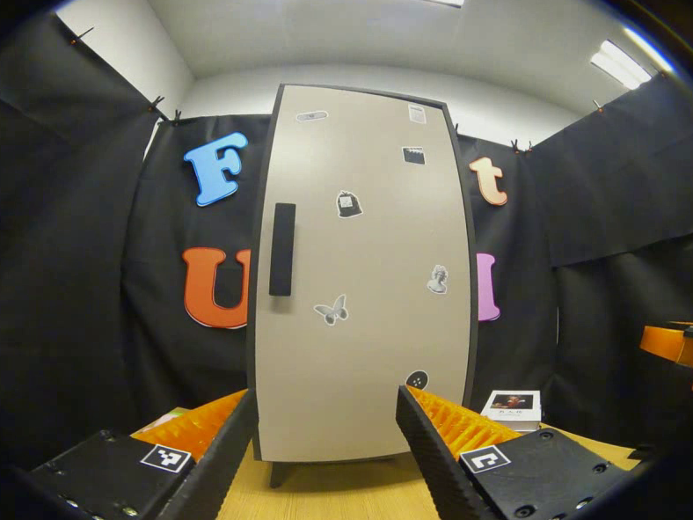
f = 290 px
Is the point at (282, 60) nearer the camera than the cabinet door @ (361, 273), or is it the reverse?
cabinet door @ (361, 273)
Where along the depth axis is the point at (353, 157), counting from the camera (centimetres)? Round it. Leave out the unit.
47
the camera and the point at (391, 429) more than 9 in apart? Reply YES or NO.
YES.
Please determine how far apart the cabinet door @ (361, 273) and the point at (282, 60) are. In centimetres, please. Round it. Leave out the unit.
231
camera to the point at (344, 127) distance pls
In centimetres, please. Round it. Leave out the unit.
49
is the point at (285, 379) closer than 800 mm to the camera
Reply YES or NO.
YES.
